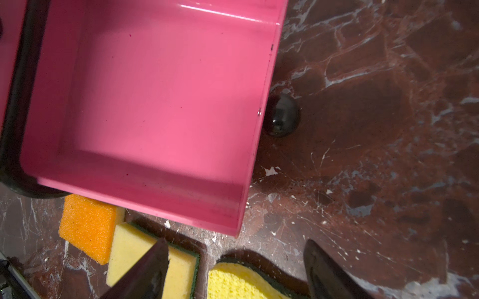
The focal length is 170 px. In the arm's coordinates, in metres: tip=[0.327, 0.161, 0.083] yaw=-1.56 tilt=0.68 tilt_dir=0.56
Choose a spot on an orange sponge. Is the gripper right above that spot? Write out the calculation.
Orange sponge: pixel (88, 227)
Where the gripper would land: (265, 214)
Offset right in the picture ≈ -0.244 m
Offset up in the picture ≈ -0.038 m
Picture right, in the arm's axes = (cos(yaw), sin(yaw)) = (cos(-1.56), sin(-1.56)) = (0.011, -1.000)
Picture up, in the arm's axes = (-sin(yaw), cos(yaw)) = (1.000, 0.011)
Move = offset right × picture right + offset up × picture up = -0.244 × (0.011, -1.000) + (-0.038) × (1.000, 0.011) = (-0.041, 0.244) m
Target = tip + move = (0.327, 0.161) + (-0.041, 0.244) = (0.286, 0.405) m
Length of the move = √((-0.041)² + 0.244²) = 0.247 m
Lined up (within 0.02 m)? 0.247 ≥ 0.02, so no
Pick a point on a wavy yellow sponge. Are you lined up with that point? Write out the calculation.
Wavy yellow sponge: pixel (241, 284)
Where the gripper would land: (265, 214)
Offset right in the picture ≈ -0.016 m
Offset up in the picture ≈ -0.053 m
Picture right, in the arm's axes = (cos(yaw), sin(yaw)) = (cos(-1.56), sin(-1.56)) = (0.011, -1.000)
Picture up, in the arm's axes = (-sin(yaw), cos(yaw)) = (1.000, 0.011)
Move = offset right × picture right + offset up × picture up = -0.016 × (0.011, -1.000) + (-0.053) × (1.000, 0.011) = (-0.053, 0.015) m
Target = tip + move = (0.327, 0.161) + (-0.053, 0.015) = (0.274, 0.176) m
Length of the move = √((-0.053)² + 0.015²) = 0.055 m
Lined up (within 0.02 m)? 0.055 ≥ 0.02, so no
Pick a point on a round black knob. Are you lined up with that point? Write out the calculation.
Round black knob: pixel (281, 115)
Where the gripper would land: (265, 214)
Offset right in the picture ≈ 0.024 m
Offset up in the picture ≈ 0.075 m
Picture right, in the arm's axes = (cos(yaw), sin(yaw)) = (cos(-1.56), sin(-1.56)) = (0.011, -1.000)
Picture up, in the arm's axes = (-sin(yaw), cos(yaw)) = (1.000, 0.011)
Move = offset right × picture right + offset up × picture up = 0.024 × (0.011, -1.000) + 0.075 × (1.000, 0.011) = (0.075, -0.023) m
Target = tip + move = (0.327, 0.161) + (0.075, -0.023) = (0.402, 0.138) m
Length of the move = √(0.075² + (-0.023)²) = 0.078 m
Lined up (within 0.02 m)? 0.078 ≥ 0.02, so no
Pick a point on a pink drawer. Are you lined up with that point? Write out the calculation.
Pink drawer: pixel (145, 103)
Where the gripper would land: (265, 214)
Offset right in the picture ≈ -0.092 m
Offset up in the picture ≈ 0.094 m
Picture right, in the arm's axes = (cos(yaw), sin(yaw)) = (cos(-1.56), sin(-1.56)) = (0.011, -1.000)
Picture up, in the arm's axes = (-sin(yaw), cos(yaw)) = (1.000, 0.011)
Move = offset right × picture right + offset up × picture up = -0.092 × (0.011, -1.000) + 0.094 × (1.000, 0.011) = (0.093, 0.093) m
Target = tip + move = (0.327, 0.161) + (0.093, 0.093) = (0.420, 0.254) m
Length of the move = √(0.093² + 0.093²) = 0.132 m
Lined up (within 0.02 m)? 0.132 ≥ 0.02, so no
